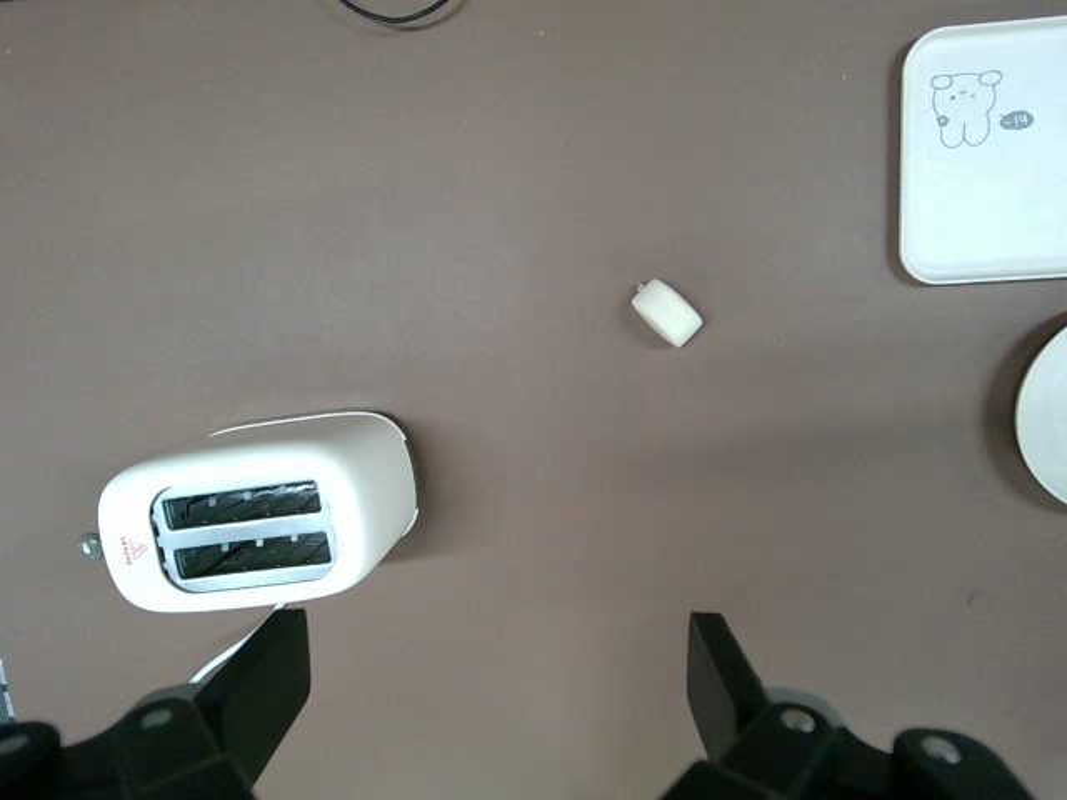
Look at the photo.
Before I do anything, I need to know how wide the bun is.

4.1 centimetres.

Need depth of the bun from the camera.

58.7 centimetres.

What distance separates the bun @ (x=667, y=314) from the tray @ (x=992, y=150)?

32.7 centimetres.

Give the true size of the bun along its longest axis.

7.0 centimetres.

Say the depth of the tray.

57.7 centimetres.

